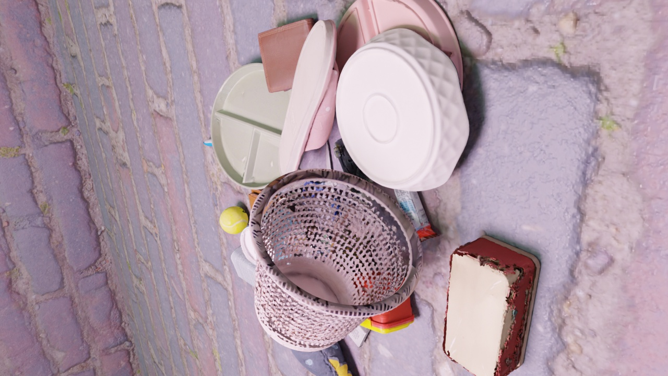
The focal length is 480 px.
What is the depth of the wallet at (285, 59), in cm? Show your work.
Edge pixels: (286, 24), (286, 90)
Real span parallel to the image plane ≈ 10.8 cm
Span in pixels = 90 - 24 = 66 px
Depth = focal length · real span / span in pixels = 480 · 10.8 / 66 = 78.5 cm
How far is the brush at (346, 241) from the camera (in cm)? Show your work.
Edge pixels: (350, 206), (349, 279)
Real span parallel to the image plane ≈ 12.1 cm
Span in pixels = √((350 - 349)² + (279 - 206)²) = 73 px
Depth = focal length · real span / span in pixels = 480 · 12.1 / 73 = 79.6 cm
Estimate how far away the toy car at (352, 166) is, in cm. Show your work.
Edge pixels: (339, 138), (372, 183)
Real span parallel to the image plane ≈ 8.5 cm
Span in pixels = √((372 - 339)² + (183 - 138)²) = 56 px
Depth = focal length · real span / span in pixels = 480 · 8.5 / 56 = 72.9 cm
